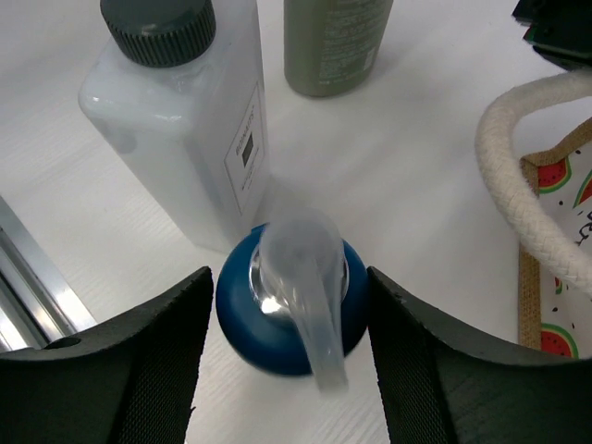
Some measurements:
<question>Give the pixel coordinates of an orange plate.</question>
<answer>Not visible.</answer>
<question>What's the z-distance of the aluminium rail from the camera? Report lengths in cm. Number only.</question>
<answer>25.7</answer>
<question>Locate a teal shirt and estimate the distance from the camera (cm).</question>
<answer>Can't see any teal shirt.</answer>
<question>Depth to the dark cap at (165,35), please. Report lengths in cm. Number only.</question>
<answer>11.5</answer>
<question>Which object, the spot at (106,365) or the spot at (94,152), has more distance to the camera?</question>
<answer>spot at (94,152)</answer>
